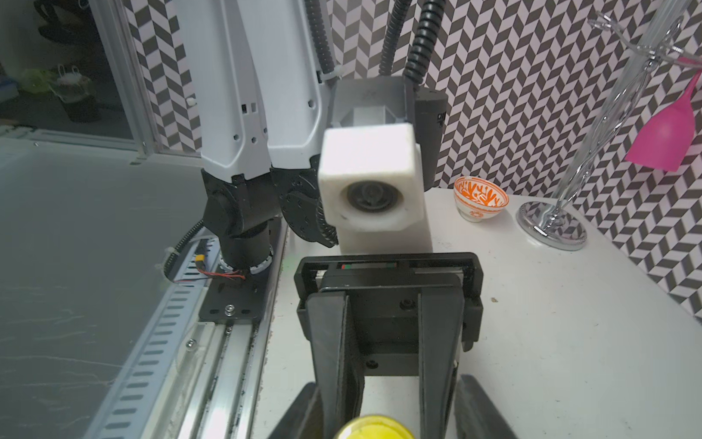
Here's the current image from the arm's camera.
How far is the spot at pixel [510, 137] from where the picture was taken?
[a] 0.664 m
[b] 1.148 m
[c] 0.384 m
a

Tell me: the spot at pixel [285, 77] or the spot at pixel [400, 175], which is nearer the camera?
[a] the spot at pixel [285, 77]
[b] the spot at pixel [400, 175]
b

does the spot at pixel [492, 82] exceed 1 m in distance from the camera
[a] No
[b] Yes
a

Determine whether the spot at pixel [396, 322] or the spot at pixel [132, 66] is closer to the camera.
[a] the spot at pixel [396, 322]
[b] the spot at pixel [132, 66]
a

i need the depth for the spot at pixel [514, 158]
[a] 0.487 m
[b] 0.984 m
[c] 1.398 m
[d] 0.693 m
d

